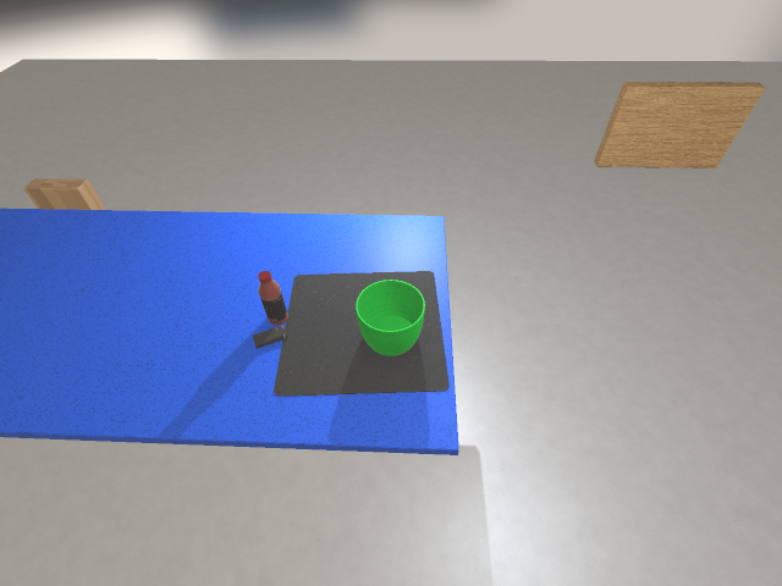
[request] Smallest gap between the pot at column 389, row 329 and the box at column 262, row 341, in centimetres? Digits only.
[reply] 18.8
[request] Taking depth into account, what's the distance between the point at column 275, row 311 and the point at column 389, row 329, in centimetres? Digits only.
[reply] 28.7
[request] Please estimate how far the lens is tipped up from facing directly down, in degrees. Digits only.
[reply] 43
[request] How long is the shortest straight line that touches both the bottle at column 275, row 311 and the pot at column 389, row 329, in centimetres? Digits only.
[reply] 19.7
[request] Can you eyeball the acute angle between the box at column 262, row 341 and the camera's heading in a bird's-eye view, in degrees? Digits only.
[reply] 66
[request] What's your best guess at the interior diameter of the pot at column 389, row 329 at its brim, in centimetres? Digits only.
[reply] 15.3
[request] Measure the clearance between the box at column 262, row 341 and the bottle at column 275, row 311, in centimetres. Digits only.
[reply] 1.6
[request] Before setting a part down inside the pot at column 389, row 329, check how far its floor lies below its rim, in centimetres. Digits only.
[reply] 11.3
